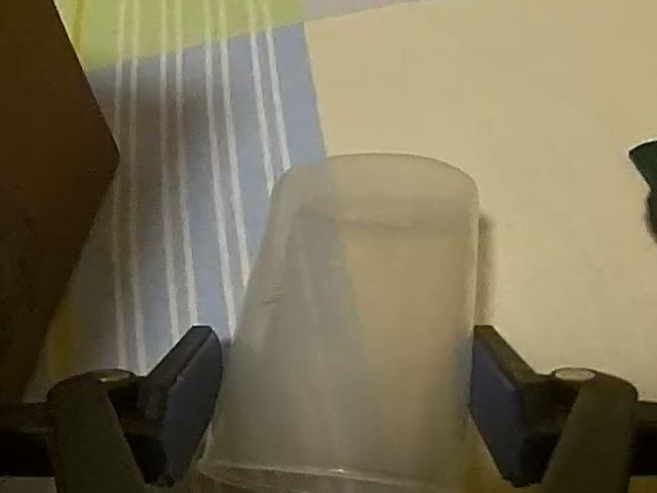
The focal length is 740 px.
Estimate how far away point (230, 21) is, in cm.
23.4
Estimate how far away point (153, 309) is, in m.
0.180
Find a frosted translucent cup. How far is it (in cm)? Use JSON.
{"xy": [341, 400], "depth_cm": 12.7}
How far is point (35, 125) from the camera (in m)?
0.158
